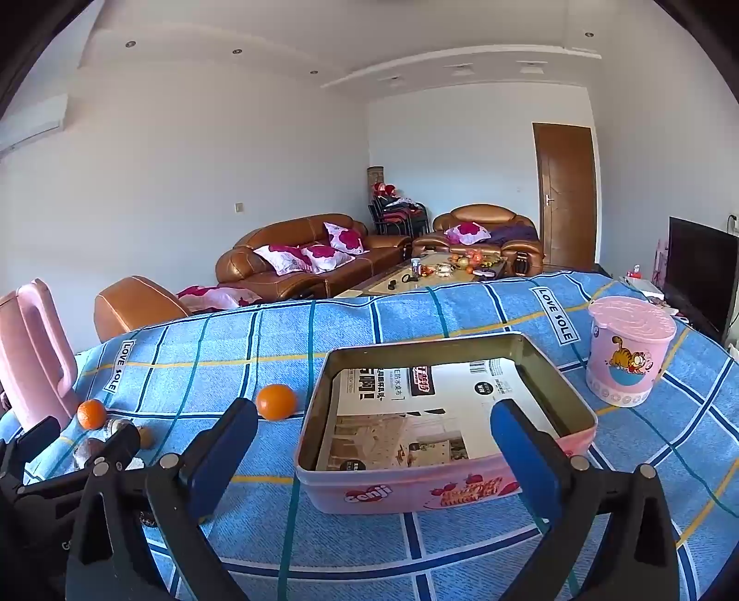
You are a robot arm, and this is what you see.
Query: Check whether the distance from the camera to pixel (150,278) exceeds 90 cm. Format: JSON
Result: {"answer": true}
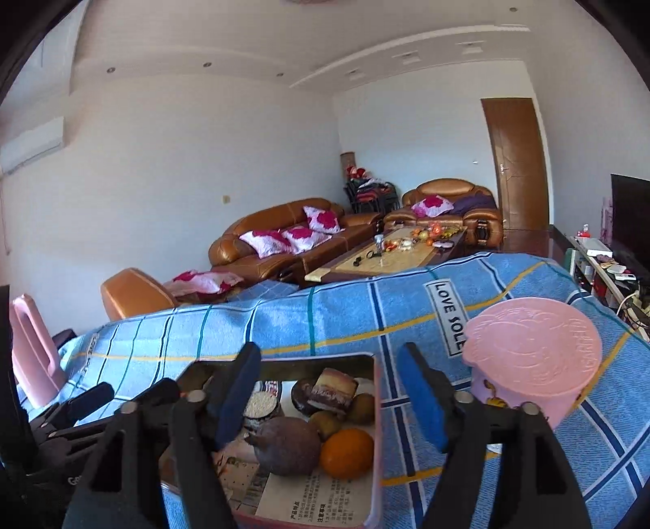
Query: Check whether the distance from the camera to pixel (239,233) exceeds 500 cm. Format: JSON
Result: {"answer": false}
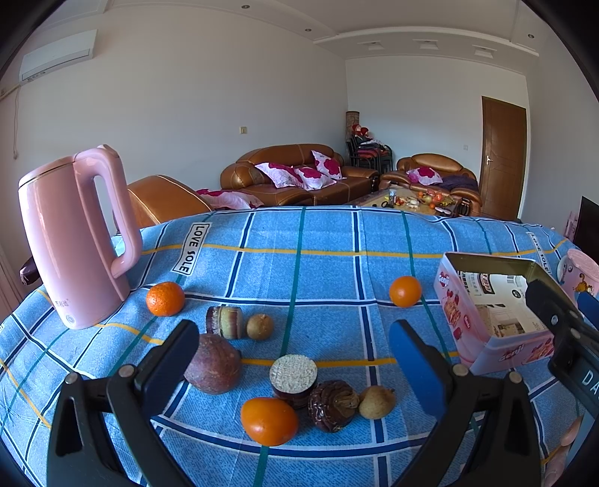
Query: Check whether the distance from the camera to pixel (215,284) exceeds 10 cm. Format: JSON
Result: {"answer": true}
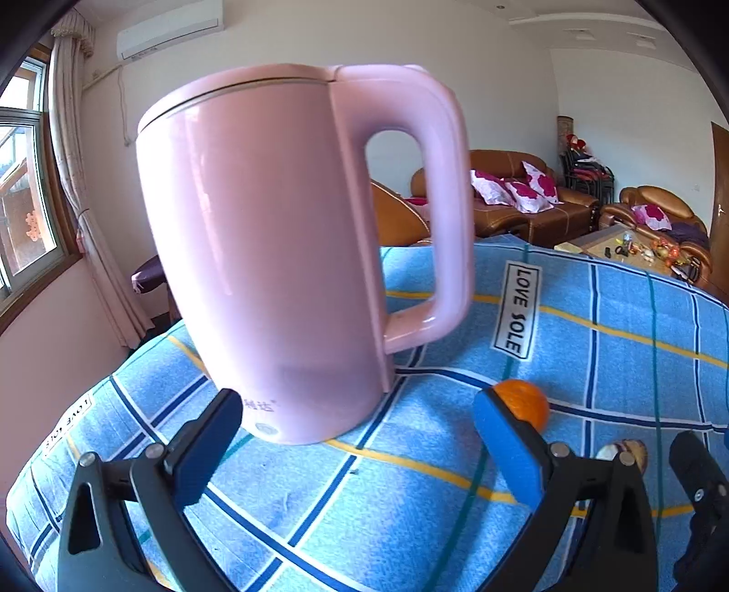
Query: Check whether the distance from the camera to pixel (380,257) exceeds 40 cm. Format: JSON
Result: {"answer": false}
